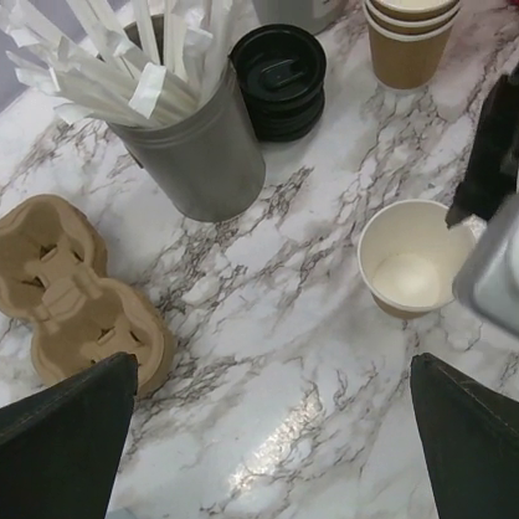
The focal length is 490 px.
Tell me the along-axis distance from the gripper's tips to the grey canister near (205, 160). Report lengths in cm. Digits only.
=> 26.2
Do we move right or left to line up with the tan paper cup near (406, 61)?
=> right
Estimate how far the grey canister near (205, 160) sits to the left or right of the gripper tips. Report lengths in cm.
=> 6.5 left
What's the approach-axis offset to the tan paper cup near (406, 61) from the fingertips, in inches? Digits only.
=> 14.7
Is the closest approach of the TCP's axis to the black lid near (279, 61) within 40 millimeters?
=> no
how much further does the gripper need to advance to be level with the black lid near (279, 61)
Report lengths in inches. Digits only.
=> 15.5
